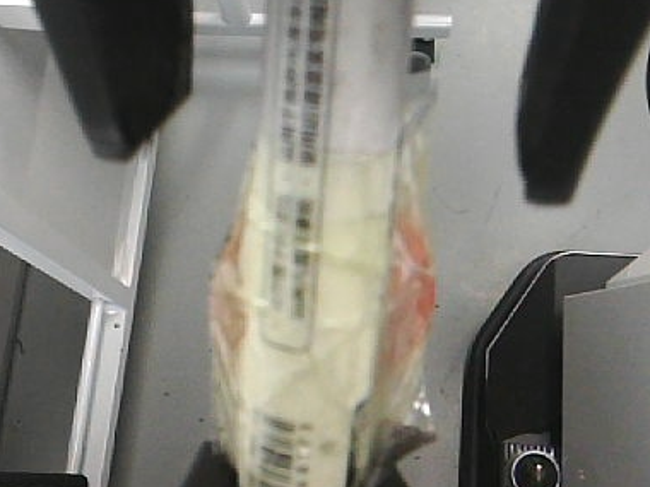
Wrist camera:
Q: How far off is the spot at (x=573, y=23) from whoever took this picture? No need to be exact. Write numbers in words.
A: three inches
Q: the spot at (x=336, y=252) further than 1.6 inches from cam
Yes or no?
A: yes
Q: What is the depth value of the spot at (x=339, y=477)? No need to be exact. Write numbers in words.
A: four inches
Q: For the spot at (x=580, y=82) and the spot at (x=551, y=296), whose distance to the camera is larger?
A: the spot at (x=551, y=296)
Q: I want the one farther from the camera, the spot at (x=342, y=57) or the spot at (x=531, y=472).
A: the spot at (x=531, y=472)
